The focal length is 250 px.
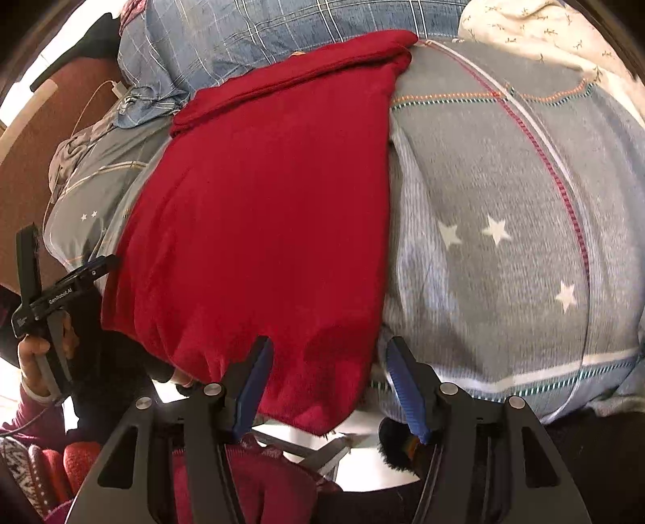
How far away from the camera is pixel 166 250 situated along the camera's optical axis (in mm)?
187

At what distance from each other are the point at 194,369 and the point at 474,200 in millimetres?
211

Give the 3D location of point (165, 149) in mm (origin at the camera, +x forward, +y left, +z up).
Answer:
(312, 271, 213)

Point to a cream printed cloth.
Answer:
(544, 36)

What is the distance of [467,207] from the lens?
118mm

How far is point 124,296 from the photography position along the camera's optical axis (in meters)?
0.205

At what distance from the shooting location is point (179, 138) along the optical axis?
30.1cm

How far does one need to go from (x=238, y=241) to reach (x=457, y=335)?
0.471 ft

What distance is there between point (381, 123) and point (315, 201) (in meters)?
0.075

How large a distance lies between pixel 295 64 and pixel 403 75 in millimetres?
152

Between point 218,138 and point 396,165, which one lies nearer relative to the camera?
point 396,165

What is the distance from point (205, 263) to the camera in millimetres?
164

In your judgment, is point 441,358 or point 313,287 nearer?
point 441,358

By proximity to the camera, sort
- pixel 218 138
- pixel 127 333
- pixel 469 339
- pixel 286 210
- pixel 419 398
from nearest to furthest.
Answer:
1. pixel 419 398
2. pixel 469 339
3. pixel 286 210
4. pixel 127 333
5. pixel 218 138

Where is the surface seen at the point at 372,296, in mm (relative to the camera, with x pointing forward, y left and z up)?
(122, -23, -10)

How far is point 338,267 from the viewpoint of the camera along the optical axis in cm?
13.0

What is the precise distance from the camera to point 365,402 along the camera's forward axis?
128 mm

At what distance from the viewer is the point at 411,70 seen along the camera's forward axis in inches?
6.98
